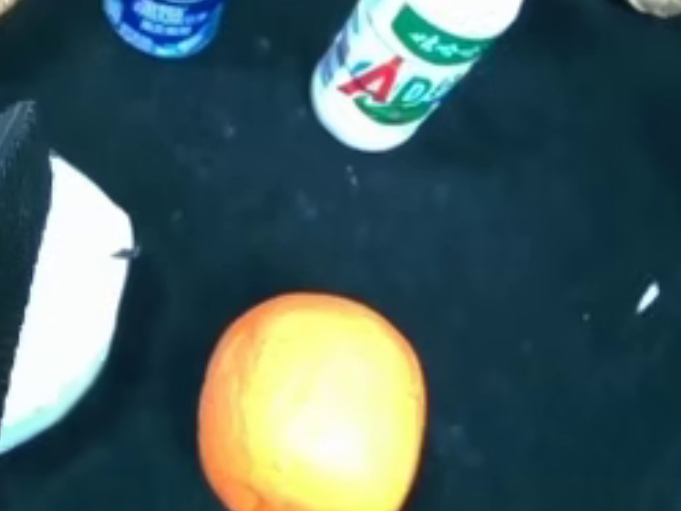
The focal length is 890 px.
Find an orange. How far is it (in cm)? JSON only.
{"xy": [310, 400], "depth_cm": 25.2}
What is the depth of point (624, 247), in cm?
41.2
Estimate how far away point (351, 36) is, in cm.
35.0
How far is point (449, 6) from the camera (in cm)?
31.1
